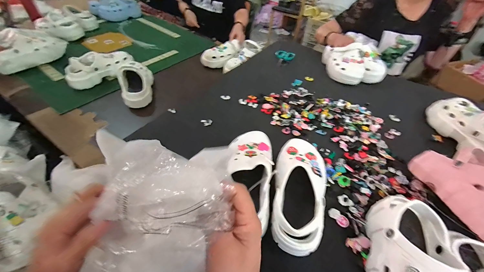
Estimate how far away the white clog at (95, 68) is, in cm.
89.5
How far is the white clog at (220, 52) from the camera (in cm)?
105.8
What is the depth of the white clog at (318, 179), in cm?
44.5
